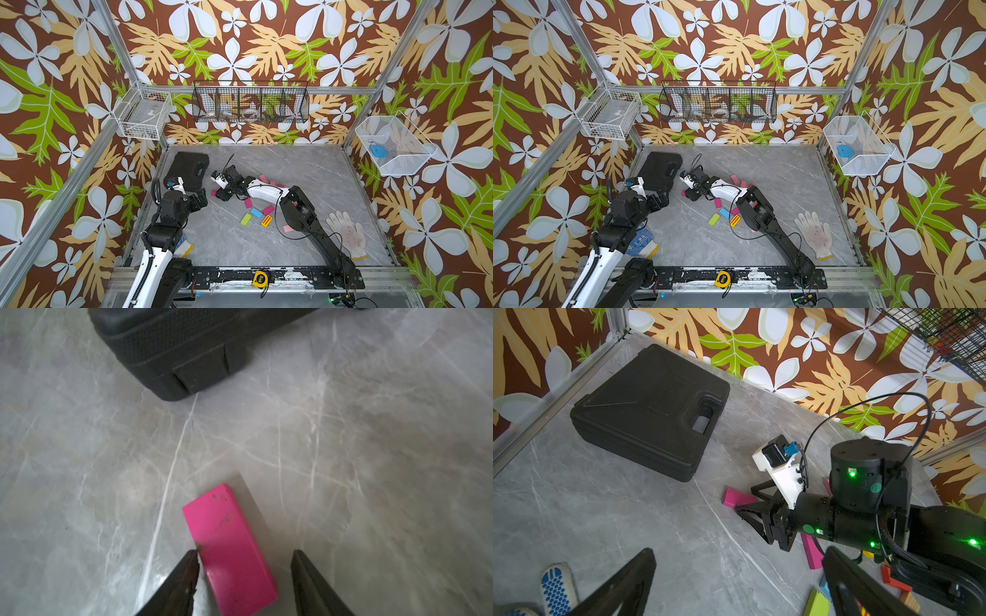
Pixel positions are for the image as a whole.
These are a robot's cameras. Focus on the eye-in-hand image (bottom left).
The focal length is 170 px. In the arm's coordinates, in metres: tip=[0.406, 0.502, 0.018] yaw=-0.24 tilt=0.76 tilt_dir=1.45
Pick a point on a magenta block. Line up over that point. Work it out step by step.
Magenta block: pixel (230, 548)
Where the gripper would land: (246, 560)
Offset right in the image ≈ -0.008 m
Offset up in the image ≈ 0.007 m
Image right, in the arm's axes = (cos(yaw), sin(yaw)) = (cos(-0.24), sin(-0.24)) = (0.971, -0.238)
Image up, in the arm's axes = (-sin(yaw), cos(yaw)) = (0.238, 0.971)
Move = offset right × image right + offset up × image up = -0.008 × (0.971, -0.238) + 0.007 × (0.238, 0.971) = (-0.006, 0.009) m
New position = tip + move = (0.406, 0.502) + (-0.006, 0.009) = (0.400, 0.511) m
Distance to move = √((-0.006)² + 0.009²) = 0.011 m
Already lined up (within 0.02 m)? 0.011 < 0.02, so yes
